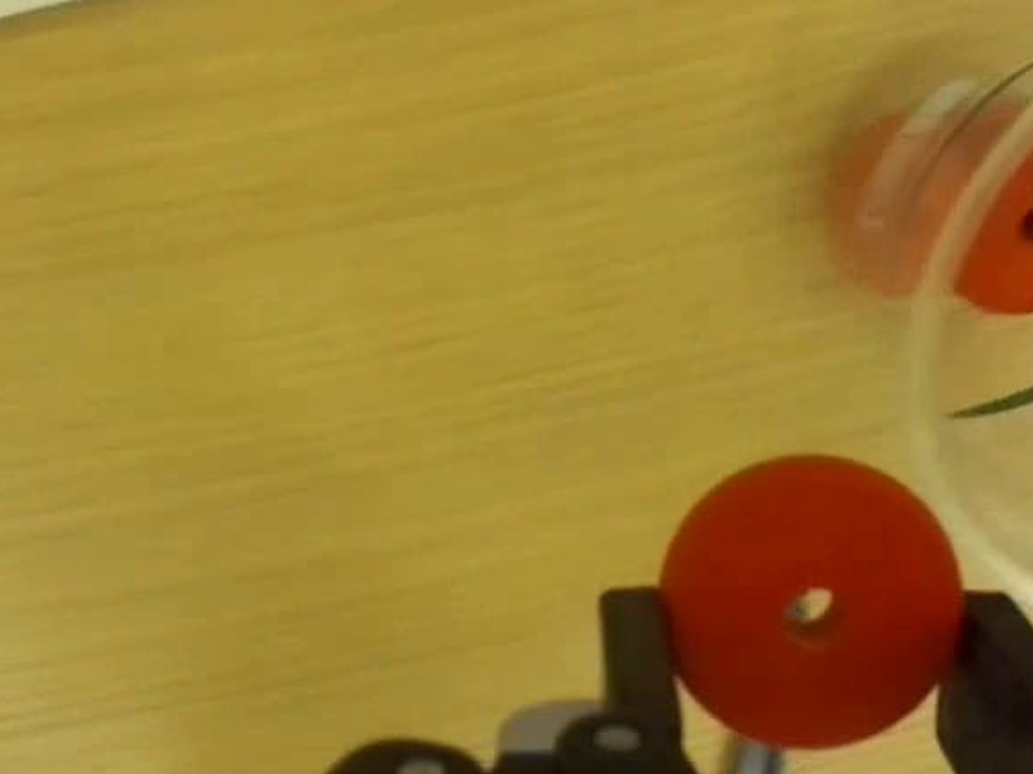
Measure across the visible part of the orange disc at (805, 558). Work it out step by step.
True size ~ 3.7 cm
Opposite edges: (785, 456), (844, 746)
Size in the image = sqrt((844 - 785)**2 + (746 - 456)**2) = 296 px
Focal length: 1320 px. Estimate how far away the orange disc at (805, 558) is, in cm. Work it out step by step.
Depth = focal length * true size / size in the image = 1320 * 3.7 / 296 = 16.5 cm
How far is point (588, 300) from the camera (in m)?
0.288
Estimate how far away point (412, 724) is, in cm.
32.7
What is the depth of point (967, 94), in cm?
26.9
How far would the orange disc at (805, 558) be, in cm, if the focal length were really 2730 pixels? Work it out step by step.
Depth = focal length * true size / size in the image = 2730 * 3.7 / 296 = 34.1 cm
